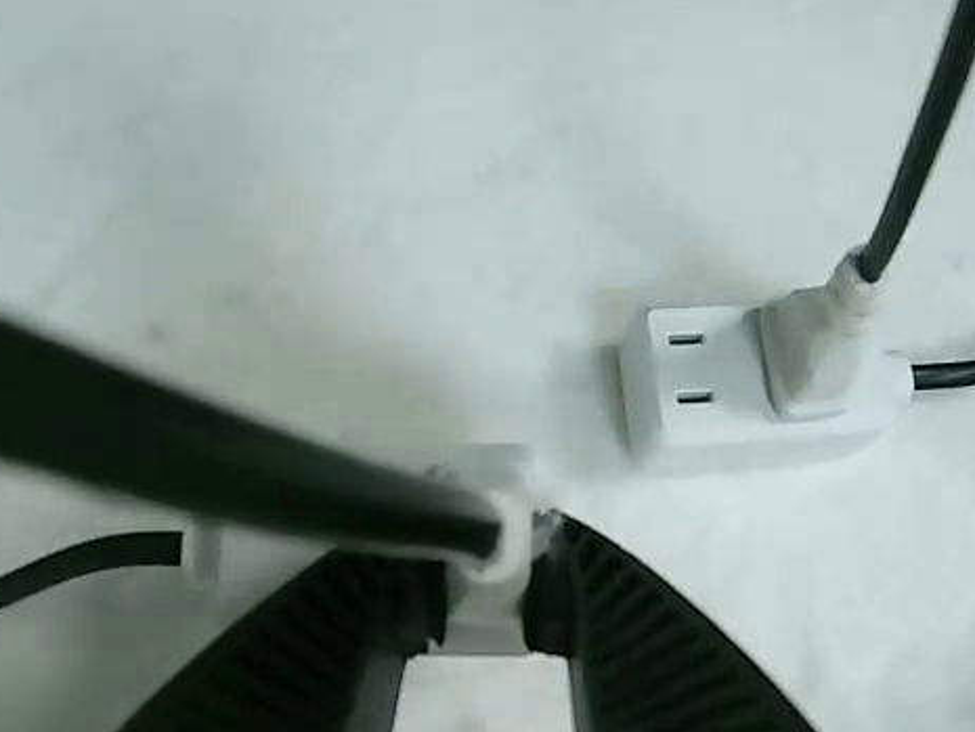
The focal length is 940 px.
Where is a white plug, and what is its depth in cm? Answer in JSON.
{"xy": [783, 382], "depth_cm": 17.5}
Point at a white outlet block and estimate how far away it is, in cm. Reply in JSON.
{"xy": [699, 405], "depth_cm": 17.7}
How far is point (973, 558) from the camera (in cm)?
19.3
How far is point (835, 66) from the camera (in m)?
0.234
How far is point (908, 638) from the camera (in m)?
0.187
